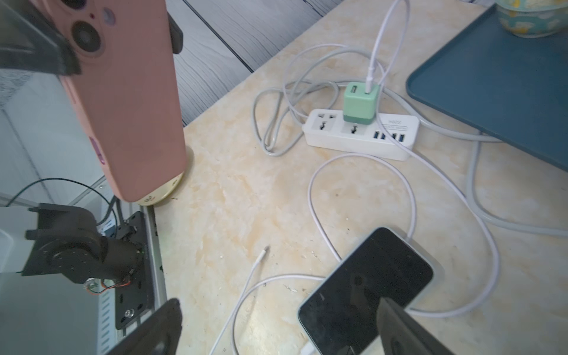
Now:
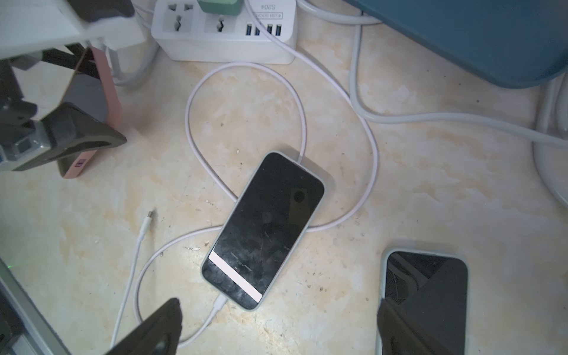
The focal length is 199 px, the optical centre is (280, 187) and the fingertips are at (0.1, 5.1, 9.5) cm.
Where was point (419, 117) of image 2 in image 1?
[556, 232]
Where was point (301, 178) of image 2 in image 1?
[409, 257]
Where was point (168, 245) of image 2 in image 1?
[271, 279]
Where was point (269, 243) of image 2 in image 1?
[367, 309]
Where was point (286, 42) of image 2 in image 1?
[407, 146]
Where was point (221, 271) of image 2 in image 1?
[315, 320]
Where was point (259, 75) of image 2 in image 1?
[375, 165]
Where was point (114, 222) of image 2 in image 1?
[237, 247]
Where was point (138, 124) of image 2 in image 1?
[273, 181]
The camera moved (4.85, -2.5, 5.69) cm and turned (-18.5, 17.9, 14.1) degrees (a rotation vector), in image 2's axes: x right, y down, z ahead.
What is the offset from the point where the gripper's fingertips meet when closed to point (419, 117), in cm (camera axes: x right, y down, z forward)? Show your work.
Match in image 1: (556, 232)
Lens distortion: small
Without the rotation = (556, 232) rotated by (18.5, -17.9, -14.1) degrees = (426, 119)
Shift in x = 426 - 419 = 7 px, too small to triangulate
Depth by eye ≈ 20.0 cm
Right of the camera ≈ 13.9 cm
Down from the camera ≈ -6.5 cm
From the fingertips = (right, down, depth) - fingertips = (13.9, -6.5, 20.0) - (0.1, 5.1, 9.5) = (13.8, -11.6, 10.5) cm
Between the fingers? no
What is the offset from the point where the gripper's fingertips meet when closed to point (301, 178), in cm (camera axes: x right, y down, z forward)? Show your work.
Match in image 1: (409, 257)
Lens distortion: small
Without the rotation = (409, 257) rotated by (18.5, -17.9, -14.1) degrees = (334, 165)
Shift in x = 334 - 301 = 33 px
Pixels from centre = 334 - 280 = 54 px
Depth = (focal length · move right - pixels from centre · move ahead) / shift = (199 · 4.85 - 54 · 5.69) / 33 = (965.15 - 307.26) / 33 = 657.89 / 33 = 19.9 cm
Right of the camera = (x - centre x) · depth / focal length = (301 - 280) · 19.9 / 199 = 2.1 cm
Down from the camera = (y - centre y) · depth / focal length = (178 - 187) · 19.9 / 199 = -0.9 cm
From the fingertips = (right, down, depth) - fingertips = (2.1, -0.9, 19.9) - (0.1, 5.1, 9.5) = (2.0, -6.0, 10.4) cm
Between the fingers? no
